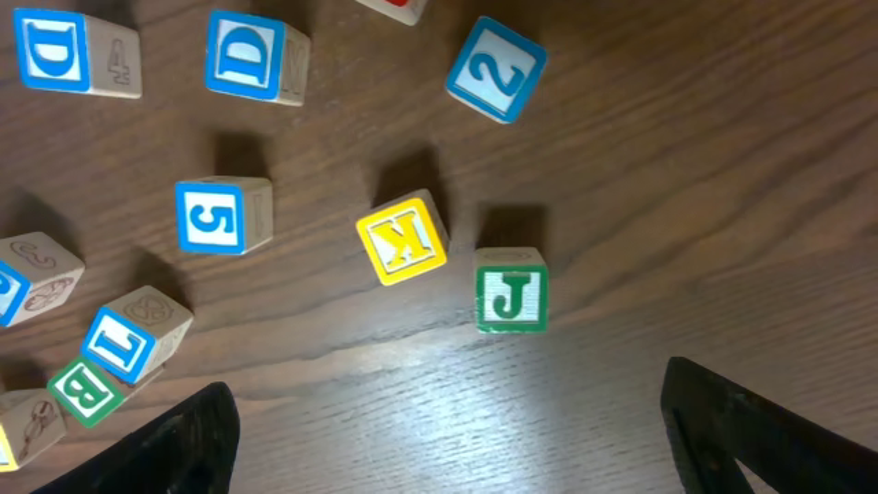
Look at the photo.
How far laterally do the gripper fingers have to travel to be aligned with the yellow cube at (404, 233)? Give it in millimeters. 13 to the left
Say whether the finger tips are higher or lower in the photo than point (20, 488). higher
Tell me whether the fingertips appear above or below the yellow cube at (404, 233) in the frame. below
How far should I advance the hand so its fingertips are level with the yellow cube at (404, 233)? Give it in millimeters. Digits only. 97
